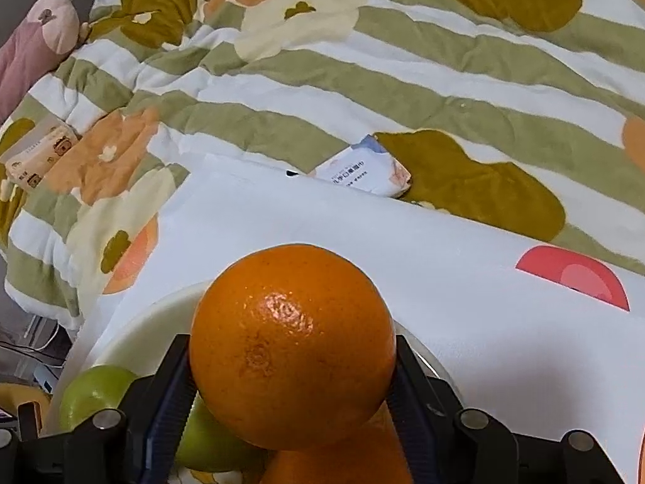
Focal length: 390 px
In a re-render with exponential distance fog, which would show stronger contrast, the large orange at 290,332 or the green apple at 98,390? the large orange
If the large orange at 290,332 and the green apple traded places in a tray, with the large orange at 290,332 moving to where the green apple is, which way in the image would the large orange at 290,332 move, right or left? left
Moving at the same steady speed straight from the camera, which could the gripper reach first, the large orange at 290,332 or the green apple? the large orange
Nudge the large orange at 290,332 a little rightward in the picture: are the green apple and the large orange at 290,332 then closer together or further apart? further apart
